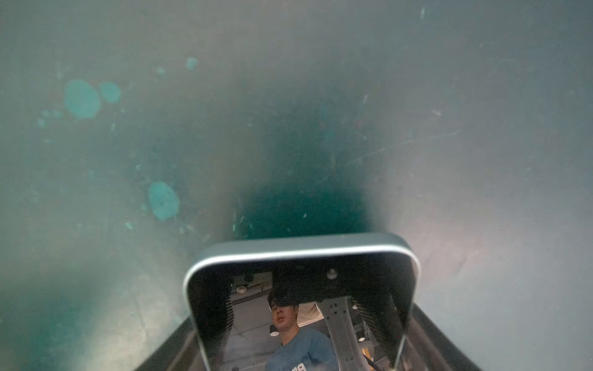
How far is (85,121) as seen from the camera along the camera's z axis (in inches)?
2.94

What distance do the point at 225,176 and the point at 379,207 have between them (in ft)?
0.200

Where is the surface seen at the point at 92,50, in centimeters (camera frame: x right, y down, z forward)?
(-7.2, -4.0, 6.9)

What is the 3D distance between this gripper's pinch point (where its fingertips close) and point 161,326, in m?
0.069

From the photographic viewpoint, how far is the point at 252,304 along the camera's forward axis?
0.070 meters

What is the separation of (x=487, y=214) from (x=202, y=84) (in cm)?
11.8

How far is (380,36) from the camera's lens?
0.225 feet

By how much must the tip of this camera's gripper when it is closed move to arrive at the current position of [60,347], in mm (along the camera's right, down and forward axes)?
(-117, 24, 5)

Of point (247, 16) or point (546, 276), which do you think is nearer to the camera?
point (247, 16)

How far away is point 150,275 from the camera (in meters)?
0.090

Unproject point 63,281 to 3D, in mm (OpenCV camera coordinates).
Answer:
(-107, 42, 91)

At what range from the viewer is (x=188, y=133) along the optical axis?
76 millimetres

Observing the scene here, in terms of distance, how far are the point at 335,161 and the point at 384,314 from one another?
5.2cm

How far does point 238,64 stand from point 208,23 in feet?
0.048

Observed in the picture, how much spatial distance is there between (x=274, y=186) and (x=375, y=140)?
41mm

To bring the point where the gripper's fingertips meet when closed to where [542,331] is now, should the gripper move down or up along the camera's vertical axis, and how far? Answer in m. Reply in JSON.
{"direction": "down", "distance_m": 0.017}

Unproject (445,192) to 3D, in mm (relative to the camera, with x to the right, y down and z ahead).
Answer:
(54, 5, 81)

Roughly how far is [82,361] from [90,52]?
0.434 ft

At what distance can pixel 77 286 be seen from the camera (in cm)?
9.2

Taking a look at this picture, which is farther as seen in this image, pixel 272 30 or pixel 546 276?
pixel 546 276

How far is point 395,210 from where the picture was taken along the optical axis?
0.083 metres

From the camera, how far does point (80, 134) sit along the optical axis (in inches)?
2.99

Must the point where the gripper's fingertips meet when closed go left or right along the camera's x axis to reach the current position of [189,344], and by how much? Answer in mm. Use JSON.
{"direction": "left", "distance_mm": 36}

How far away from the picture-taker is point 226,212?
83 millimetres

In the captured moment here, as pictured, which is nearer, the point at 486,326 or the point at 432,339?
the point at 432,339
